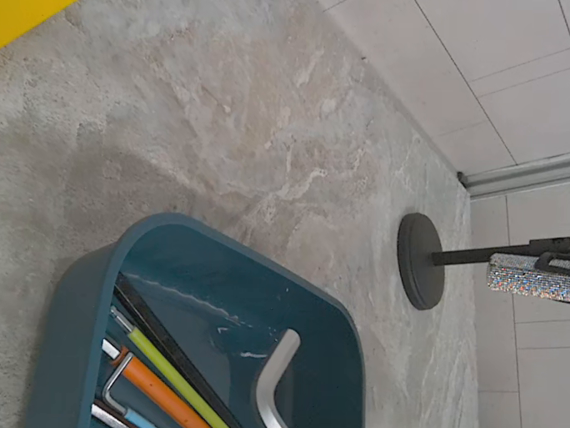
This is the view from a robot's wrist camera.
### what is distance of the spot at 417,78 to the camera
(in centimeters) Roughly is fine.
The spot at 417,78 sits about 72 cm away.

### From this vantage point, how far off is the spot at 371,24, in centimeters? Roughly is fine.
Depth: 63 cm.

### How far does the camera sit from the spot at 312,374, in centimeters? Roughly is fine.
About 43 cm.

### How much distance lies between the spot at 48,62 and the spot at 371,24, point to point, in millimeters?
My estimate is 418 mm.

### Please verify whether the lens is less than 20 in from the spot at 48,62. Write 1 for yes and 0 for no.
1

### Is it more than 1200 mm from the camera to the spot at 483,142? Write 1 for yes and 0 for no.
0

